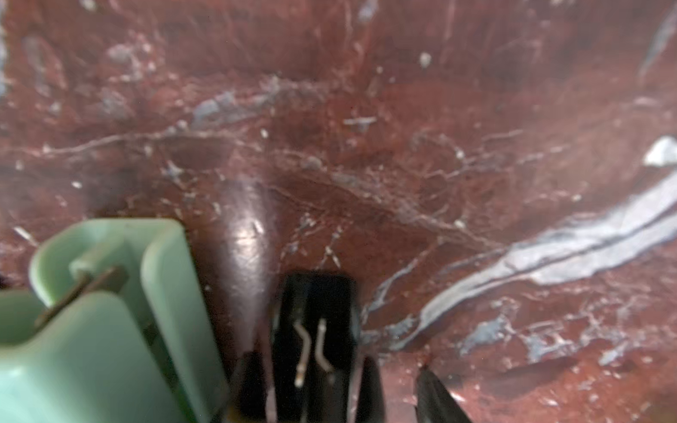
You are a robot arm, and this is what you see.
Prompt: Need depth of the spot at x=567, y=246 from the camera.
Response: 71 millimetres

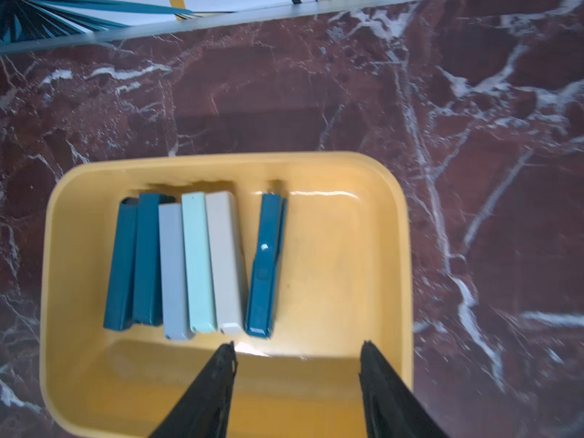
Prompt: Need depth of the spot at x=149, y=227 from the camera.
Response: 277 millimetres

